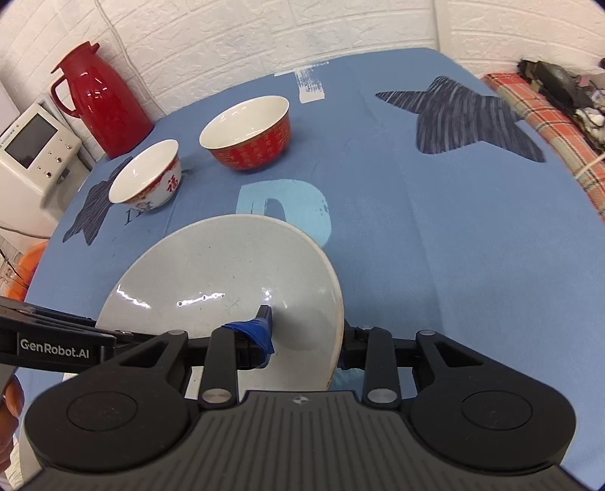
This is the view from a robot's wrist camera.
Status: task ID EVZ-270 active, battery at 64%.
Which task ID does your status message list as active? EVZ-270
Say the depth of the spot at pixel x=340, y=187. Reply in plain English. The estimated depth of the spot at pixel x=340, y=187 from the camera is 260 mm.
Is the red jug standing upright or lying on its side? Standing upright
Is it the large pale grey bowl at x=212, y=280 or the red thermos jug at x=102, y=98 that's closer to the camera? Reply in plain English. The large pale grey bowl at x=212, y=280 and the red thermos jug at x=102, y=98 differ in depth, and the closer of them is the large pale grey bowl.
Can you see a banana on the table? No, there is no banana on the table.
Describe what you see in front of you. A table covered with a blue cloth decorated with dark star shapes stands against a white brick-patterned wall. Two small red-and-white bowls and a red jug sit towards the back left, near a white device with a dark screen. A large, plain white bowl is tilted up at the gripper in the foreground.
